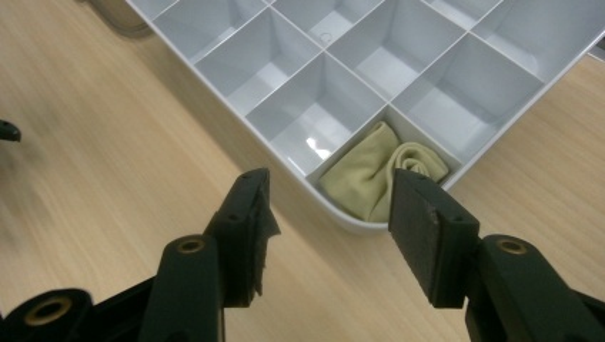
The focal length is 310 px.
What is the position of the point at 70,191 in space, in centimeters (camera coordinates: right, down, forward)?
(-20.6, 1.9, 27.4)

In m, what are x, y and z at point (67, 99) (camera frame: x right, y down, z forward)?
(-0.232, -0.071, 0.306)

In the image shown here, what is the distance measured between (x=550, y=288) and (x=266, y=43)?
0.257 m

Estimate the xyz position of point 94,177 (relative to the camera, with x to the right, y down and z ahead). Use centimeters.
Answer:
(-18.5, 0.6, 27.6)

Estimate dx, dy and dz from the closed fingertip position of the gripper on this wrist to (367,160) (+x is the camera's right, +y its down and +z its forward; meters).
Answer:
(0.034, -0.013, 0.092)

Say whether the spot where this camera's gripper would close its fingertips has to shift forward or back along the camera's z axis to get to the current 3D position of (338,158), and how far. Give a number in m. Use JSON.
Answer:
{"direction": "forward", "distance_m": 0.096}

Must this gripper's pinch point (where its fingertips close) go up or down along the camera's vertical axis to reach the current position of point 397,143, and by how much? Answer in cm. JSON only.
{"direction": "up", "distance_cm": 2.5}

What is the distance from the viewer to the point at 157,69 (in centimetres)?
30.4

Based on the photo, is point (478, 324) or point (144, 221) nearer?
point (478, 324)

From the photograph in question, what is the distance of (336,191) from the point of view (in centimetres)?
20.6

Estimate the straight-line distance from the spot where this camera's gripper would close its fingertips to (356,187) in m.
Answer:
0.093

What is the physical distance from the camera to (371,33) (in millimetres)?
250

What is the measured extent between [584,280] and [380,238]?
0.450 feet

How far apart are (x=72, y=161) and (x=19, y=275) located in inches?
4.02

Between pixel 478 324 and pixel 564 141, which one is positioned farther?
pixel 564 141

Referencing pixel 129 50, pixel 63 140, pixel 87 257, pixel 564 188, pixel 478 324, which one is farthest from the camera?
pixel 129 50

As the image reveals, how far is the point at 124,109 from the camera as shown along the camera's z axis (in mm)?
294

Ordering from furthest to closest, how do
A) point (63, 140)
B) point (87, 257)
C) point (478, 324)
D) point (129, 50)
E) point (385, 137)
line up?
point (129, 50)
point (63, 140)
point (87, 257)
point (385, 137)
point (478, 324)

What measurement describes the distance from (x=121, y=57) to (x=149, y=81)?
1.83 inches

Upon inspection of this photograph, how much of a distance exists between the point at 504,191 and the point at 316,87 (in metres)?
0.164

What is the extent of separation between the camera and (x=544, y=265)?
6.0 centimetres

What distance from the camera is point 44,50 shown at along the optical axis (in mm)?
328

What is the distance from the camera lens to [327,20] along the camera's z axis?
11.62 inches

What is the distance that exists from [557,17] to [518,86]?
0.073 metres

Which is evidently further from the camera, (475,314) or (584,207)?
(584,207)

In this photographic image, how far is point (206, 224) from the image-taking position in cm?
25.1

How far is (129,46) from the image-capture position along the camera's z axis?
0.317 m
